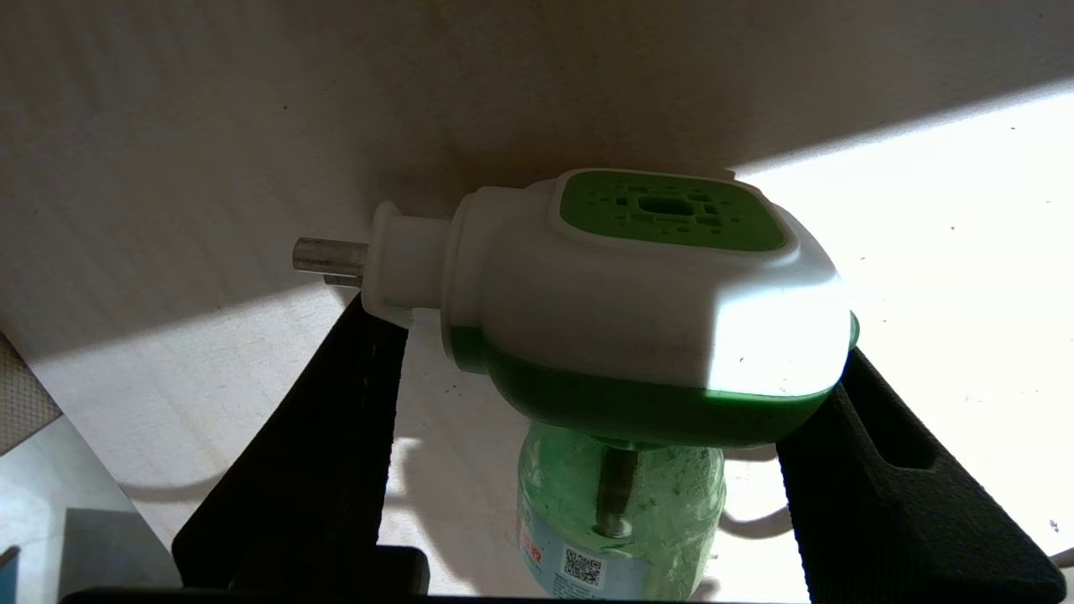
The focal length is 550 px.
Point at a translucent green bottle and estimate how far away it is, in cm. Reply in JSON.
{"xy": [621, 500], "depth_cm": 11.5}
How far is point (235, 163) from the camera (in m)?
0.124
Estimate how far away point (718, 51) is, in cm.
10.7
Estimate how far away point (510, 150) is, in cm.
11.9
